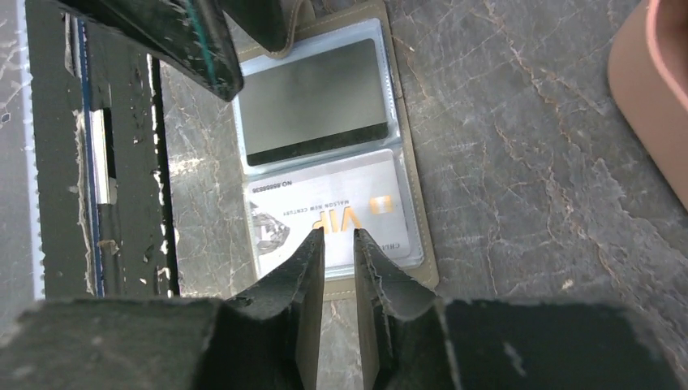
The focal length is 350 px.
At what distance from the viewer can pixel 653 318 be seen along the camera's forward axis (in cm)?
15.4

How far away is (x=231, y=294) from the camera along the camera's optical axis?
218 mm

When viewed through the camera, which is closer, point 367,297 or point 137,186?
point 367,297

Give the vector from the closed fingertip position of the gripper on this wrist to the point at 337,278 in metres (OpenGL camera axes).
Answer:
(-0.001, -0.027, -0.039)

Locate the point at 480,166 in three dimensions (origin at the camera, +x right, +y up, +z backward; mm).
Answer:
(70, 15, -178)

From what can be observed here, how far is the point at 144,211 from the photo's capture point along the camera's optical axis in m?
0.240

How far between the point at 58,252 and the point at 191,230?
0.118m

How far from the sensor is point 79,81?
257mm

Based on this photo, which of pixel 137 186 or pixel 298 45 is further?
pixel 137 186

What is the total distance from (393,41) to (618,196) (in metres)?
0.135

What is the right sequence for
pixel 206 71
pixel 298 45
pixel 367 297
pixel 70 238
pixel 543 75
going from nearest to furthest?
pixel 367 297 → pixel 206 71 → pixel 543 75 → pixel 298 45 → pixel 70 238

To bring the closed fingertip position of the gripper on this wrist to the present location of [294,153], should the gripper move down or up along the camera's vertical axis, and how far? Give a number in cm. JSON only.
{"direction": "up", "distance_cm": 4.0}

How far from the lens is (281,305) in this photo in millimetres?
70

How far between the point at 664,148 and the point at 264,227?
18.5cm

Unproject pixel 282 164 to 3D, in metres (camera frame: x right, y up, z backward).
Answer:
(-0.033, 0.018, -0.197)

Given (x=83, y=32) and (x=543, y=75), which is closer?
(x=543, y=75)

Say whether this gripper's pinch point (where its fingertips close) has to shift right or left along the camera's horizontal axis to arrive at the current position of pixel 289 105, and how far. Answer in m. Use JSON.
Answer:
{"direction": "left", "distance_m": 0.028}

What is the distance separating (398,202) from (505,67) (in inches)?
3.42

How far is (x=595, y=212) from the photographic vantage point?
162 mm

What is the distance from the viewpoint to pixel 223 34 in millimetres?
131

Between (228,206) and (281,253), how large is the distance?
5.2 cm

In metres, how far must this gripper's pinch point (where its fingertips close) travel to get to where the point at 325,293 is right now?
0.062

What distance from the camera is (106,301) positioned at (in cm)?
3.4

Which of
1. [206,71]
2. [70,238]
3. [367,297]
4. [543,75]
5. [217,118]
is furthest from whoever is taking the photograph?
[70,238]

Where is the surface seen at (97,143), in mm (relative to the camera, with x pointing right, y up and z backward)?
(-179, 39, -255)

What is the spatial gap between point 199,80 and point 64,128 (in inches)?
7.46

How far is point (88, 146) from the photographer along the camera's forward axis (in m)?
0.254
